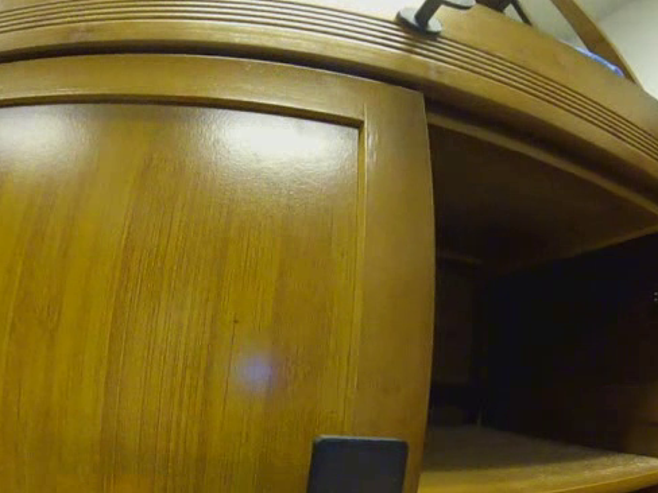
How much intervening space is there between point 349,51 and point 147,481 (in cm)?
23.2

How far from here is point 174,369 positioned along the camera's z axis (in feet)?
0.449

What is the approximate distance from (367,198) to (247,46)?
0.335 feet

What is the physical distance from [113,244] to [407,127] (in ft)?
0.454

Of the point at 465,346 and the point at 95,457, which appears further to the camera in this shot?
the point at 465,346

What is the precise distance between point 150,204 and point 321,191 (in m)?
0.066

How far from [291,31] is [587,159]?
0.198 metres

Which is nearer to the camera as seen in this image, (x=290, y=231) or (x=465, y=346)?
(x=290, y=231)

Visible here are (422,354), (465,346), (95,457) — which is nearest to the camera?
(95,457)

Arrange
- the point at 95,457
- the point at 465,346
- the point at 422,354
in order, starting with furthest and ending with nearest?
1. the point at 465,346
2. the point at 422,354
3. the point at 95,457

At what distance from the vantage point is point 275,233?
16.2 centimetres

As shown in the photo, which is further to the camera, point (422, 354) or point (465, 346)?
point (465, 346)

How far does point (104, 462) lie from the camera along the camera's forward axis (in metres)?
0.119

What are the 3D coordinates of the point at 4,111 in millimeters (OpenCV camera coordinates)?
(-140, -82, 149)

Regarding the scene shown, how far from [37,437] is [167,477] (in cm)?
5.3

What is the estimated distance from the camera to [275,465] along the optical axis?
134mm

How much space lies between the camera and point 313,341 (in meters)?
0.152

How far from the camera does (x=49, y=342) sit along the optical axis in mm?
128

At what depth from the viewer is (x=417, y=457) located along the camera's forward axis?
145 millimetres

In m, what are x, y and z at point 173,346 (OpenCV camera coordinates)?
(-0.054, 0.039, 0.139)

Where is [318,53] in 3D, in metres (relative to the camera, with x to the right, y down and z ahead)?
(-0.001, -0.108, 0.192)

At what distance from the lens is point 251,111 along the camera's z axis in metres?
0.178

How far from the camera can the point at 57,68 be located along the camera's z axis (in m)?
0.159
